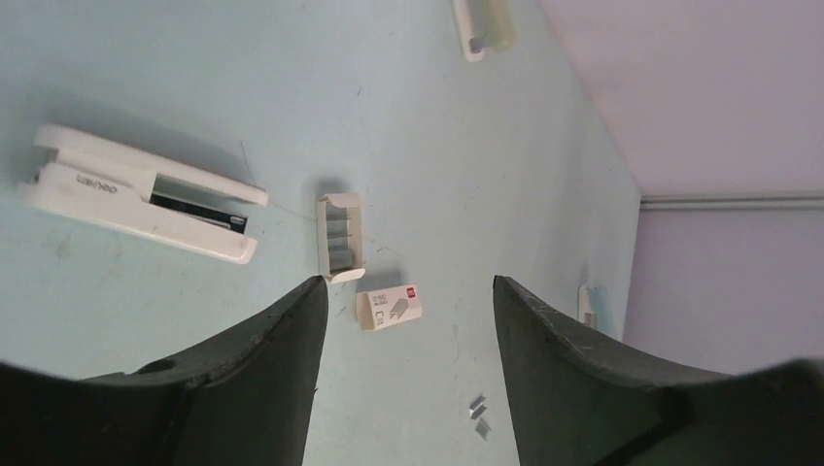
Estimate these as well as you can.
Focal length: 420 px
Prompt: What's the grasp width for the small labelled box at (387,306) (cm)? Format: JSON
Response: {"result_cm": 2.8}

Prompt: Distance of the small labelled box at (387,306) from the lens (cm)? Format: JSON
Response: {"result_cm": 32.8}

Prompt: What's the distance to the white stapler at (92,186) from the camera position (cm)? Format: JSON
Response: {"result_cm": 18.1}

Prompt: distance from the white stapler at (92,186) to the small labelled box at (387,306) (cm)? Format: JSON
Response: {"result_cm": 20.5}

